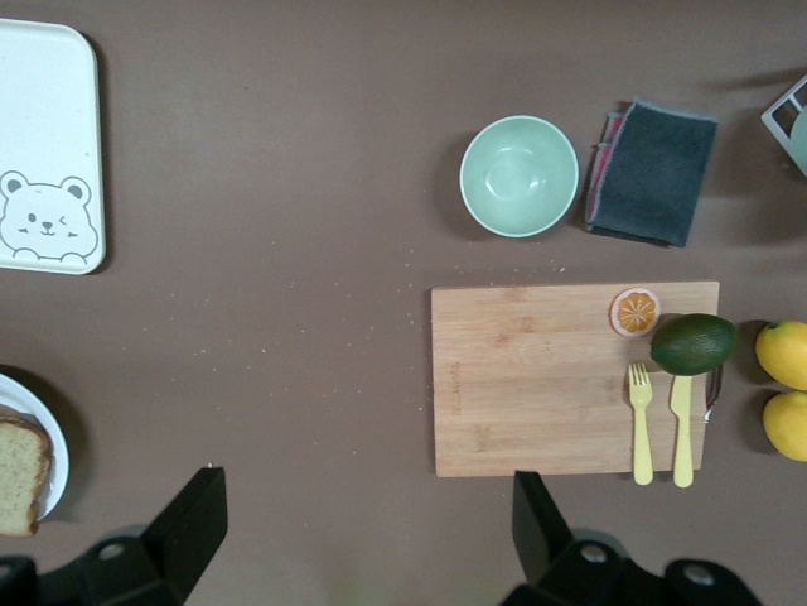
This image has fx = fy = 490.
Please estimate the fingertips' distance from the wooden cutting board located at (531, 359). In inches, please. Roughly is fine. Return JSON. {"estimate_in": 17}
